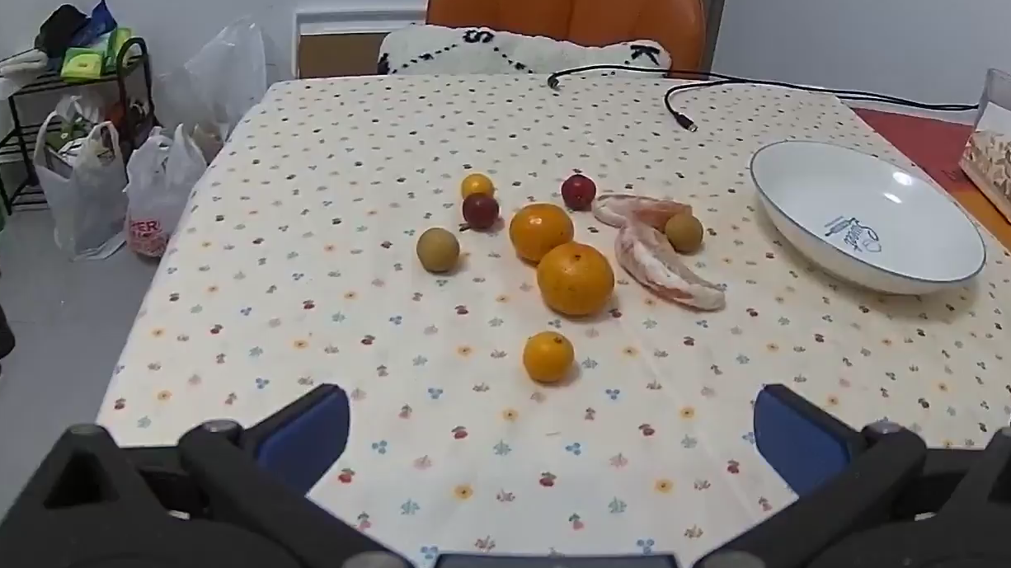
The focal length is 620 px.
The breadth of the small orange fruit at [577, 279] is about 1.6 in.
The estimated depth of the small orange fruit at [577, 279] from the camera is 13.2 in.
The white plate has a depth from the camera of 18.9 in.
